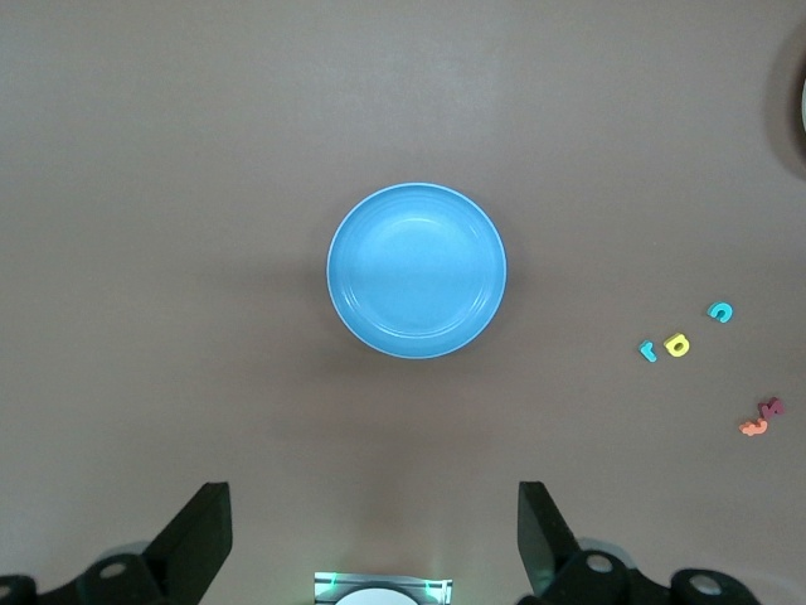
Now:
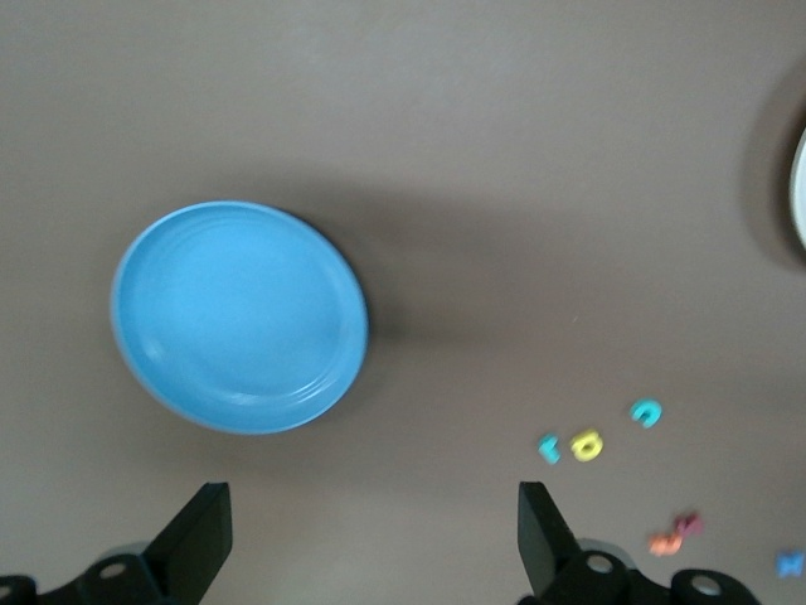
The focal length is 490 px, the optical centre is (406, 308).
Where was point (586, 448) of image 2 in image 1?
[677, 346]
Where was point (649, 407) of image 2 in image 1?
[722, 307]
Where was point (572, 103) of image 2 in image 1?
[633, 85]
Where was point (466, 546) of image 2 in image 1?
[591, 444]
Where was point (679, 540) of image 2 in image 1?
[764, 423]
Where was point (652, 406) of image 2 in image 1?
[725, 305]
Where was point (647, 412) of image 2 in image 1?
[722, 311]
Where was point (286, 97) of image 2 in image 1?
[436, 109]
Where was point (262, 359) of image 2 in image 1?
[427, 301]
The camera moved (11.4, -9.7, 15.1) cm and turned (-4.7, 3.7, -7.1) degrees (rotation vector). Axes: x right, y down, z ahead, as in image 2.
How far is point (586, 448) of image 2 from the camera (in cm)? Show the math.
Match in image 1: (677, 346)
Lens distortion: small
Without the rotation = (677, 346) rotated by (4.7, -3.7, 7.1) degrees = (632, 335)
Parallax in y = 335 − 448 = -113 px
Pixels from centre = 335 − 308 = 27 px
Depth = (focal length × move down − pixels from centre × move ahead) / parallax = (490 × (-9.7) − 27 × 15.1) / (-113) = (-4753 − 407.7) / (-113) = -5160.7 / (-113) = 45.7 cm
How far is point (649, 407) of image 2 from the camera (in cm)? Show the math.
Match in image 1: (722, 307)
Lens distortion: small
Without the rotation = (722, 307) rotated by (4.7, -3.7, 7.1) degrees = (679, 303)
Parallax in y = 303 − 407 = -104 px
Pixels from centre = 303 − 308 = -5 px
Depth = (focal length × move down − pixels from centre × move ahead) / parallax = (490 × (-9.7) − (-5) × 15.1) / (-104) = (-4753 − (-75.5)) / (-104) = -4677.5 / (-104) = 45.0 cm
